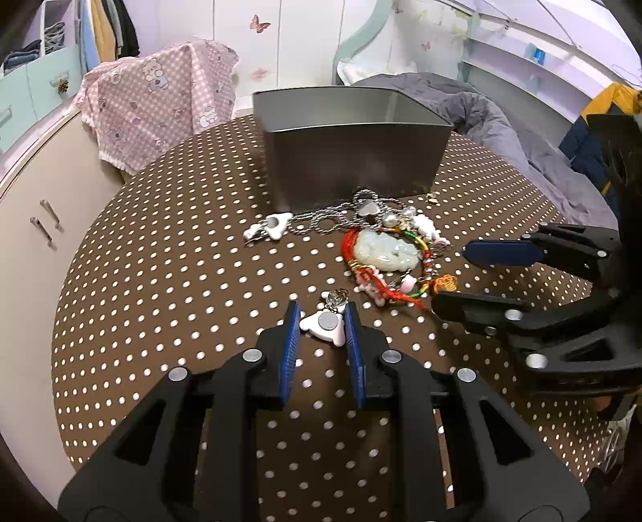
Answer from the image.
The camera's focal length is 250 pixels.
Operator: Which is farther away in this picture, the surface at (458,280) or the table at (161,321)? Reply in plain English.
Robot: Between the surface at (458,280) and the table at (161,321), the more distant from the lens is the surface at (458,280).
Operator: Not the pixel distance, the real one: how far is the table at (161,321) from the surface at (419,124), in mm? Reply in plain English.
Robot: The direct distance between the table at (161,321) and the surface at (419,124) works out to 209 mm.
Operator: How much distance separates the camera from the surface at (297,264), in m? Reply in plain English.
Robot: The surface at (297,264) is at a depth of 0.151 m.
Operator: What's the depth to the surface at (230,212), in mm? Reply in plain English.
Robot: The camera is separated from the surface at (230,212) by 177 mm.
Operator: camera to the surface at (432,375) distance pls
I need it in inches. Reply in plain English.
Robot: The surface at (432,375) has a depth from the camera of 2.8 in.
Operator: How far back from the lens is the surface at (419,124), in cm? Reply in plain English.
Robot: In this image, the depth of the surface at (419,124) is roughly 14.8 cm.
